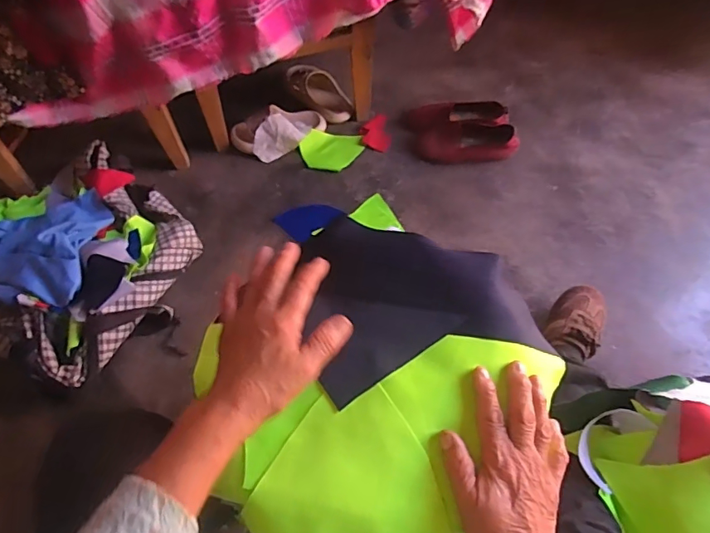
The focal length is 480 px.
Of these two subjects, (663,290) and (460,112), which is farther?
(460,112)

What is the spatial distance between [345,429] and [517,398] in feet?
0.499

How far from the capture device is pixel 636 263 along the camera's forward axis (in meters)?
1.036

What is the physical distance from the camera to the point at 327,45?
3.239 feet

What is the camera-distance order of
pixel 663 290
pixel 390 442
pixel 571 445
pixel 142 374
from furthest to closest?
pixel 663 290, pixel 142 374, pixel 571 445, pixel 390 442

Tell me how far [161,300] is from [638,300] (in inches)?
37.89

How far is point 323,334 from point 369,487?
135mm

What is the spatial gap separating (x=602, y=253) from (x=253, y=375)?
92.3 cm

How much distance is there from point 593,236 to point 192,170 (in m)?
0.915

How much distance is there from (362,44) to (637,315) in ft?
2.594

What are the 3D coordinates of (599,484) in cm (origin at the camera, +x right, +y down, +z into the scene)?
(27.3, 24.5, 55.2)

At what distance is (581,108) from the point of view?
1.253m

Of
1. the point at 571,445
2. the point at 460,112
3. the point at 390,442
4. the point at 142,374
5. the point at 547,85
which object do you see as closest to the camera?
the point at 390,442

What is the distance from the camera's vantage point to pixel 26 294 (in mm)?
805

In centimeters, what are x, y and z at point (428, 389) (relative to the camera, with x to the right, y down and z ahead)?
(6.5, 11.1, 43.4)

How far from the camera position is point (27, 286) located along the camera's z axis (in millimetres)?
814

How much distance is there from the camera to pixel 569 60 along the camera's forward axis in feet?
4.127

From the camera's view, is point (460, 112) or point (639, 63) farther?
point (639, 63)

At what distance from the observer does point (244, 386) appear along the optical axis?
0.347 metres

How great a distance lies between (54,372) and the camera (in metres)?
0.790

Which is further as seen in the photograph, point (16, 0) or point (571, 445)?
point (16, 0)

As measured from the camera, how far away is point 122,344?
2.847 ft

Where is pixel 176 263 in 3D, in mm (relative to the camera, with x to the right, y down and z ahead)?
(-362, -6, 942)
